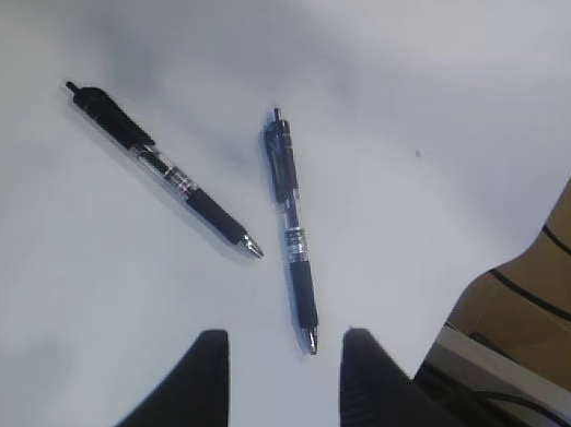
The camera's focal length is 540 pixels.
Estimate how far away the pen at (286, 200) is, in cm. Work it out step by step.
Actual size ≈ 14.1 cm
Edge pixels: (274, 116), (309, 353)
Size in pixels = √((309 − 274)² + (353 − 116)²) = 240 px
Depth = focal length × actual size ÷ size in pixels = 540 × 14.1 ÷ 240 = 31.7 cm
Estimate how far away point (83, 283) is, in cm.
29.7
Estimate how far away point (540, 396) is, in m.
0.704
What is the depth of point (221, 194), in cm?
31.9
